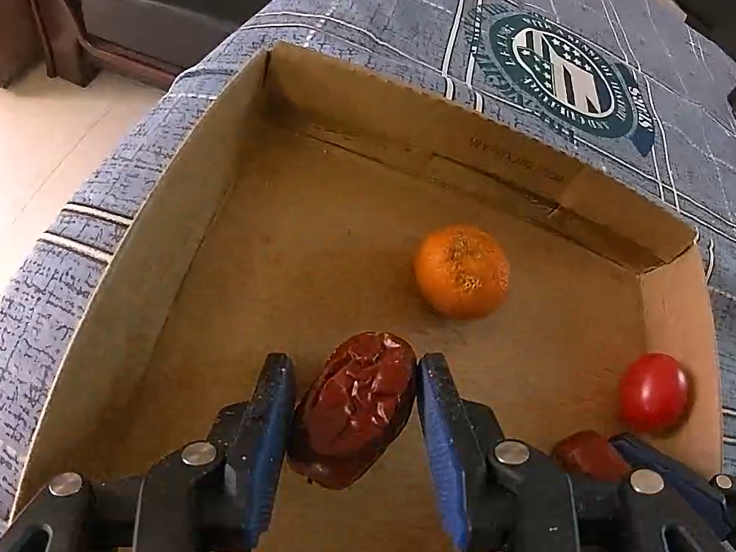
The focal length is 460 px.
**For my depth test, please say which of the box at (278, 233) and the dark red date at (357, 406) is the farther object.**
The box

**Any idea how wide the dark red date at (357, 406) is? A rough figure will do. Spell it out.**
Twenty-six millimetres

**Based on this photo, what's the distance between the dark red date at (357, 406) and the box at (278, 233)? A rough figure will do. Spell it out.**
Seventy-one millimetres

